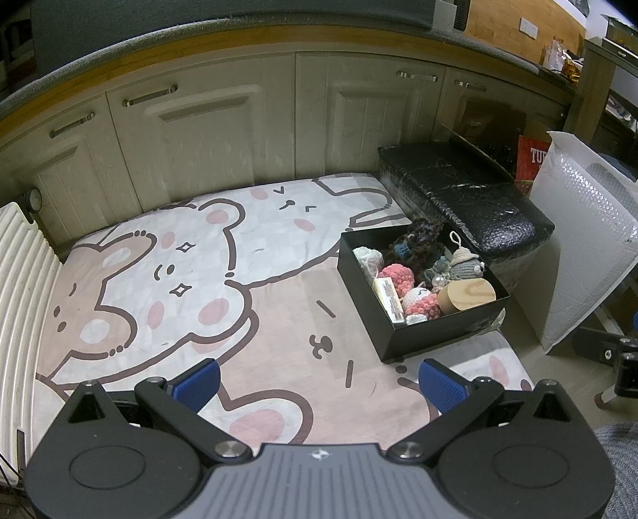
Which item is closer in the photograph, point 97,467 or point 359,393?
point 97,467

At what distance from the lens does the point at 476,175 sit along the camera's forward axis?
0.560m

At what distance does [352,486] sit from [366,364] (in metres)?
0.318

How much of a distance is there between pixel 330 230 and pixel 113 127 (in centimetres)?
46.4

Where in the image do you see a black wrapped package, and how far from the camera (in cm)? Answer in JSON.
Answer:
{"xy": [461, 198], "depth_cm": 50.5}

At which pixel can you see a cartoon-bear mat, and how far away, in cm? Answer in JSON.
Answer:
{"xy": [178, 259], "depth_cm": 47.8}

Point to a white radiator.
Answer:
(17, 299)

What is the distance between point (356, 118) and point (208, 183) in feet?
1.125

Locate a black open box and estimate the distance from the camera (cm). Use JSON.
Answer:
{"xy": [442, 333], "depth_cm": 35.0}

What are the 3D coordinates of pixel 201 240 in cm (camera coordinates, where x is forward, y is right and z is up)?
(51.3, -21.0, 3.8)

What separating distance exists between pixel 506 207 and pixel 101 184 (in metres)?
0.806

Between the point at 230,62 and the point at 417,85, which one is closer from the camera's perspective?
the point at 230,62

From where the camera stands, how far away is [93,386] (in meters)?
0.072

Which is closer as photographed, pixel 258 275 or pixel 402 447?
pixel 402 447

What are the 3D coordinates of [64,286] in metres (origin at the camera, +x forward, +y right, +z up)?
(0.434, -0.503, -0.036)

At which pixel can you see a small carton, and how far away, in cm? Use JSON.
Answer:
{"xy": [388, 299], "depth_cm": 35.8}

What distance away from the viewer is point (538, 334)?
575 millimetres

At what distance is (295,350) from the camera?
362mm

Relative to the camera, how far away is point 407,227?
45.9cm

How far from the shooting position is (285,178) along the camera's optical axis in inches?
25.70

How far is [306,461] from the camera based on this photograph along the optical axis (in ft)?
0.174

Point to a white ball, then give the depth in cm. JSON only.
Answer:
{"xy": [365, 257], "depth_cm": 40.6}

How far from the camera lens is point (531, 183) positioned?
0.576 metres
